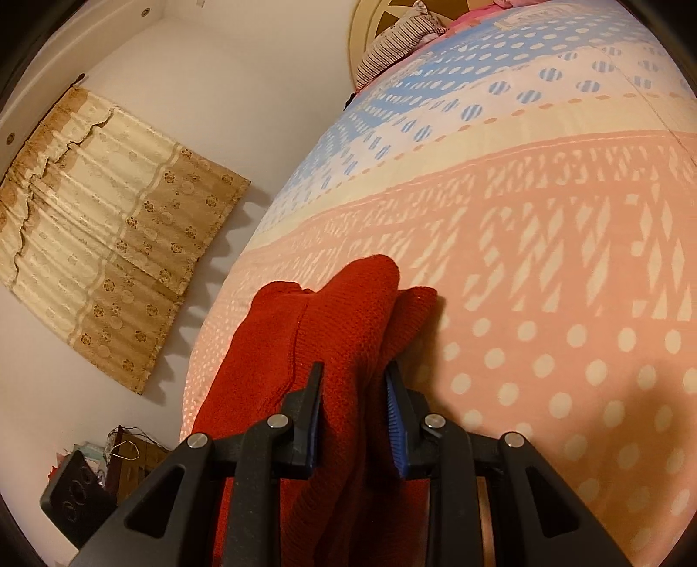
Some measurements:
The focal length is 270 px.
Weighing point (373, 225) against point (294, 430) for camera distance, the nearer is point (294, 430).
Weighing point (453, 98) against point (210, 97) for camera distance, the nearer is point (453, 98).
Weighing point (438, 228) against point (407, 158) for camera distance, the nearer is point (438, 228).
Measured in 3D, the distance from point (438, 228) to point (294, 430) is 15 centimeters.
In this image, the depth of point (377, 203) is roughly 25 centimeters.
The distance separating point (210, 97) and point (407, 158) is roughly 205 centimeters.
